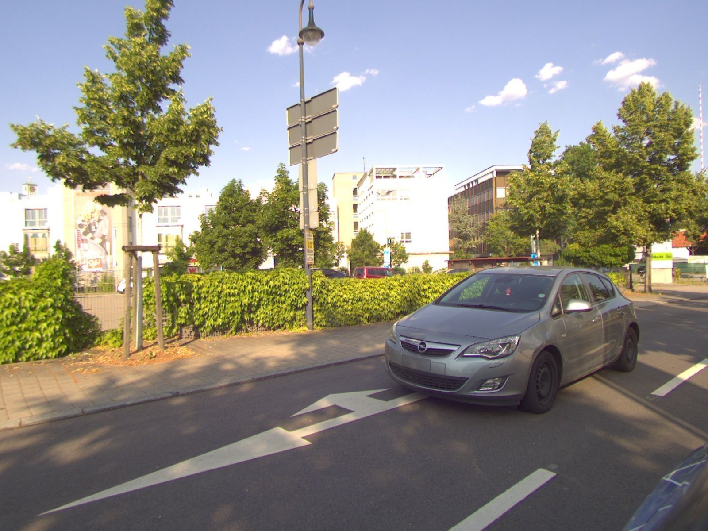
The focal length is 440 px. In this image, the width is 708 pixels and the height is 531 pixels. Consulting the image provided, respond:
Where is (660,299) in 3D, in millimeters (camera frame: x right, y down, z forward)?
(11445, 1239, 17325)

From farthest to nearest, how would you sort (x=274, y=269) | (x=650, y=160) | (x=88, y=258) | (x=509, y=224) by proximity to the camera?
(x=88, y=258), (x=650, y=160), (x=509, y=224), (x=274, y=269)

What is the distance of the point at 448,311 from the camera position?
5190 millimetres

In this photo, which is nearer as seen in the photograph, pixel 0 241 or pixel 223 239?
pixel 223 239

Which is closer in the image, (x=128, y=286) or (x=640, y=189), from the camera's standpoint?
(x=128, y=286)

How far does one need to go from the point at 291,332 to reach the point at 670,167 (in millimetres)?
20607

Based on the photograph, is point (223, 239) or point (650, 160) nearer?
point (650, 160)

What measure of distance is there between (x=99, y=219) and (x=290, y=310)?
5901 centimetres

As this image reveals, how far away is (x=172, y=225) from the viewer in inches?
2394

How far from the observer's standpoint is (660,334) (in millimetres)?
9536

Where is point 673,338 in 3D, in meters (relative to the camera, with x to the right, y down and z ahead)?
(6.24, 1.37, 9.08)

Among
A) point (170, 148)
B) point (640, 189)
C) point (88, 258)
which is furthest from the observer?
point (88, 258)

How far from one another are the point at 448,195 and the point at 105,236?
53.4m

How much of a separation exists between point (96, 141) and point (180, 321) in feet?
10.4

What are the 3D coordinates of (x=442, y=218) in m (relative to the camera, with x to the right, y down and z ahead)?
(14.78, -7.63, 75.57)

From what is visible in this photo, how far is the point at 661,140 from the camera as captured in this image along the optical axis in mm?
20458

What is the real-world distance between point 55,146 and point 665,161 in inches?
1001

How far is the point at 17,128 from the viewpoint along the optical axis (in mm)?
4852

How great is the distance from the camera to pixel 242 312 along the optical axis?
27.3 feet

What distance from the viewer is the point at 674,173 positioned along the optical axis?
20.3 meters

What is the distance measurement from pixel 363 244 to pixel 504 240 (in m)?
30.3

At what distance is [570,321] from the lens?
504 cm

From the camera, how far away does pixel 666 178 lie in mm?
20569
